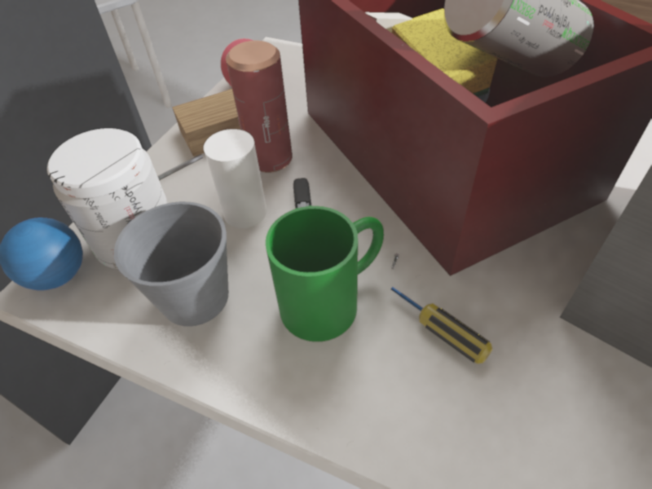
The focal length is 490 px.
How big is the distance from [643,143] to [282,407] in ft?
1.653

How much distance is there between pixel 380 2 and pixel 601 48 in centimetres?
24.2

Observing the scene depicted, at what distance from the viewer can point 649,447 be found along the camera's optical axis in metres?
0.351

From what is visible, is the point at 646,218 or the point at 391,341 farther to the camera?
the point at 391,341

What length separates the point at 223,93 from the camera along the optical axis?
0.608 metres

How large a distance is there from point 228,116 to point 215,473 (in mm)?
870

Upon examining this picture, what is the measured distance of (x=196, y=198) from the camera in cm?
53.8

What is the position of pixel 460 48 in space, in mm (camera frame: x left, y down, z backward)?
(-119, -174, -435)

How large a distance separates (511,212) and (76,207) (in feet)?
1.213

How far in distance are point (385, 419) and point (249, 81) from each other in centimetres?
32.6

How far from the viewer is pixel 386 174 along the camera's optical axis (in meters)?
0.493

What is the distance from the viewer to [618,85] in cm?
37.0

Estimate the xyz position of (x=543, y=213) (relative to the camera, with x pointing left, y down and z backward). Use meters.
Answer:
(-0.204, -0.029, -0.459)

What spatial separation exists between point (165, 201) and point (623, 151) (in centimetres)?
42.9

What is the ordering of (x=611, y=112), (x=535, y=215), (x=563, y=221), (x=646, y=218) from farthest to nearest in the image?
(x=563, y=221) → (x=535, y=215) → (x=611, y=112) → (x=646, y=218)

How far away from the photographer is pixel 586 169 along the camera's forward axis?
1.439ft

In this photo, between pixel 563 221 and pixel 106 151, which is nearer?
pixel 106 151

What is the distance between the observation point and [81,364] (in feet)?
3.682

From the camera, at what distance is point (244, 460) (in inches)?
44.45

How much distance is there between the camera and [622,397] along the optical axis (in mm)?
375

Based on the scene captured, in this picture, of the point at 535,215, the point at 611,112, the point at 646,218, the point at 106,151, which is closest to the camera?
the point at 646,218

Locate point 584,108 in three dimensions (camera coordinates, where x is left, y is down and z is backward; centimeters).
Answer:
(-19.5, -10.2, -36.9)
